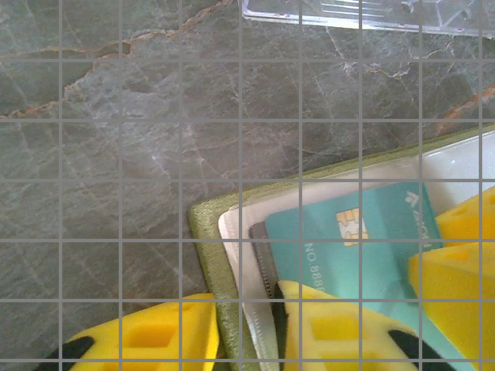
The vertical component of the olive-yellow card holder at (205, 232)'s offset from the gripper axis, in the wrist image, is 1.7 centimeters up.
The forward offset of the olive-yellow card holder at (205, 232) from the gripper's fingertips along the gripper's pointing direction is 1.1 centimeters.
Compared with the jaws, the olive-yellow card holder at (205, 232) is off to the left.
